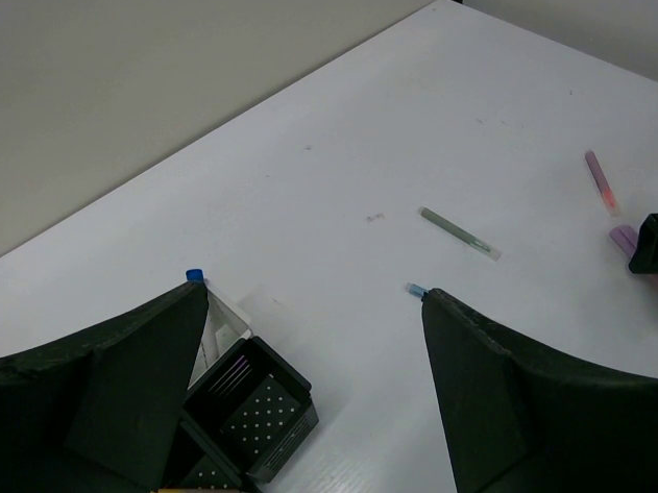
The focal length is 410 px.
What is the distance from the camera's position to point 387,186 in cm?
58.6

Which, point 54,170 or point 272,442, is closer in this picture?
point 272,442

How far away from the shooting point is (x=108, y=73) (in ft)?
1.653

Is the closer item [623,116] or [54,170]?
[54,170]

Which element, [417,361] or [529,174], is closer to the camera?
[417,361]

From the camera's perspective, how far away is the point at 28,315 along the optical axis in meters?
0.494

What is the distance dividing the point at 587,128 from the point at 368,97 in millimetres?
350

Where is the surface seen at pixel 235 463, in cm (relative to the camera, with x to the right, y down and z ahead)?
(-7.2, 16.7, 31.2)

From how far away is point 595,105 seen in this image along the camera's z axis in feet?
2.187

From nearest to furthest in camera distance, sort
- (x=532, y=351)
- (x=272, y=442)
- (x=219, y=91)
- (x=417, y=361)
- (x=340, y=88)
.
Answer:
(x=532, y=351)
(x=272, y=442)
(x=417, y=361)
(x=219, y=91)
(x=340, y=88)

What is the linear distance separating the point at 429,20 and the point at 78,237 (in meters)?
0.764

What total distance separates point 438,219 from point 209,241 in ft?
1.007

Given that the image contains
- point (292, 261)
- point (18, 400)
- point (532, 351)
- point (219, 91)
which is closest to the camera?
point (18, 400)

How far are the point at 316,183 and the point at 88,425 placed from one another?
53.1 centimetres

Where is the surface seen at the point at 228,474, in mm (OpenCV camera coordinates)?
(-73, 167, 296)

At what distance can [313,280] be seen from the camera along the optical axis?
0.505 metres

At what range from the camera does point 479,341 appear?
0.093 m

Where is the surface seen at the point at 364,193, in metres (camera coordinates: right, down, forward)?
(0.050, -0.075, 0.580)

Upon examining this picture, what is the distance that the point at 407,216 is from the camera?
1.817 ft

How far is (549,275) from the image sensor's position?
0.494m

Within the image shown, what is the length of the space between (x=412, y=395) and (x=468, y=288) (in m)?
0.148

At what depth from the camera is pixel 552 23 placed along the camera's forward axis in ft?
2.676

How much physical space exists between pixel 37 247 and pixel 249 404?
0.377m
